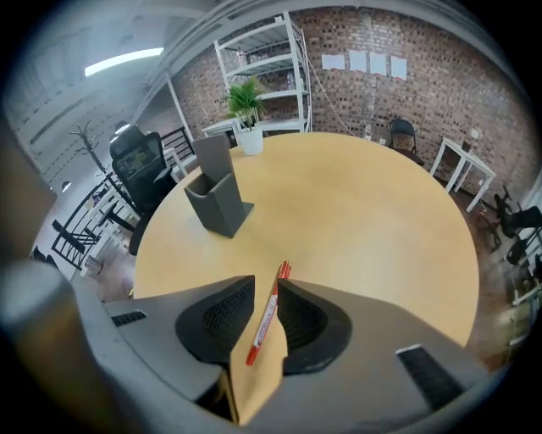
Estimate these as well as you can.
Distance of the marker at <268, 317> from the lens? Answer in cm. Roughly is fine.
13 cm.

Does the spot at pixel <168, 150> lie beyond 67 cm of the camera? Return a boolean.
True

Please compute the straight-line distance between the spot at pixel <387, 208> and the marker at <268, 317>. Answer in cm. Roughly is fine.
29 cm.

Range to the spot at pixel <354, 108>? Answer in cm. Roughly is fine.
123 cm.

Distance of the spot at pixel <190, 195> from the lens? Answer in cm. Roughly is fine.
20 cm.

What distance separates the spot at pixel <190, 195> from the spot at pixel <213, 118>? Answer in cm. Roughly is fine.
314 cm.

